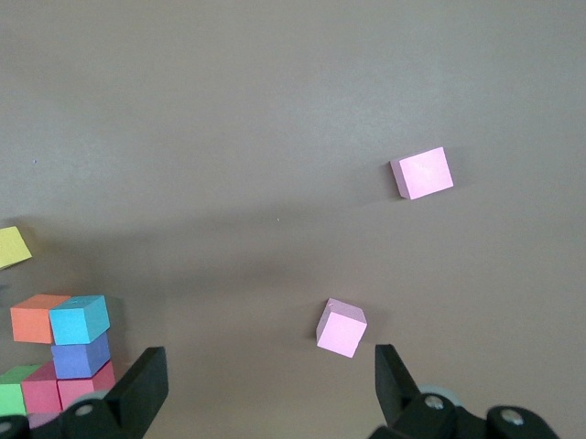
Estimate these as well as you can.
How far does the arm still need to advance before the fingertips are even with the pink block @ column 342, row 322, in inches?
14.2 inches.
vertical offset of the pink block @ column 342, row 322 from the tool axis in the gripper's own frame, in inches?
Down: 5.4 inches.
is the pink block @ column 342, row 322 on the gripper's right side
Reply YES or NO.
YES.
